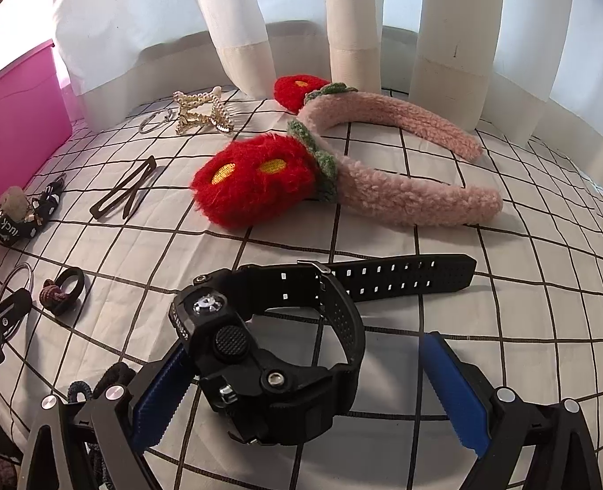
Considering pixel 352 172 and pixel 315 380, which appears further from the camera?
pixel 352 172

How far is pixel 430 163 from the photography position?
193 mm

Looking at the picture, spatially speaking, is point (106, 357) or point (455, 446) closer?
point (455, 446)

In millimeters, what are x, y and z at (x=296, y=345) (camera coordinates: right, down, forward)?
(-3, 43, 113)

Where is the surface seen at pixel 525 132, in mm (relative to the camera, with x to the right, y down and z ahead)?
(251, -135, 214)

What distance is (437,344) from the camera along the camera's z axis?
91 millimetres

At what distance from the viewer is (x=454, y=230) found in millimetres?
151

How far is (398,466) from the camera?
7.7 centimetres

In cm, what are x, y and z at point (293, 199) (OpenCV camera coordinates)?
(-0.4, -2.3, 13.8)

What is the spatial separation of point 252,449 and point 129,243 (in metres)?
0.14

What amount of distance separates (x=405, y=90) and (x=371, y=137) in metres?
0.15

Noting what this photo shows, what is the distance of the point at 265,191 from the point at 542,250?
0.19 meters

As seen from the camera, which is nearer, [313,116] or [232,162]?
[232,162]

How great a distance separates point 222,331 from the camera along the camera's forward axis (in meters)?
0.07

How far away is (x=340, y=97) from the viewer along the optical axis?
0.667 ft

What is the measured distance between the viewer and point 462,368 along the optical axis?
0.240 ft

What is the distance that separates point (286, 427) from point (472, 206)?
5.76 inches

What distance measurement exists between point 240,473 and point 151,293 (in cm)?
9.8

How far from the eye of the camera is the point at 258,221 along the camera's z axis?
0.14 m

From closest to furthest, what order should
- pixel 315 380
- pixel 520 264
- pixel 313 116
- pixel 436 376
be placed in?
pixel 315 380 → pixel 436 376 → pixel 520 264 → pixel 313 116

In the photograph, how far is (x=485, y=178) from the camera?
0.612 ft

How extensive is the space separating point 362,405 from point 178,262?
0.384 feet

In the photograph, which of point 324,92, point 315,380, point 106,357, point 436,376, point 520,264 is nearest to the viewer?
point 315,380
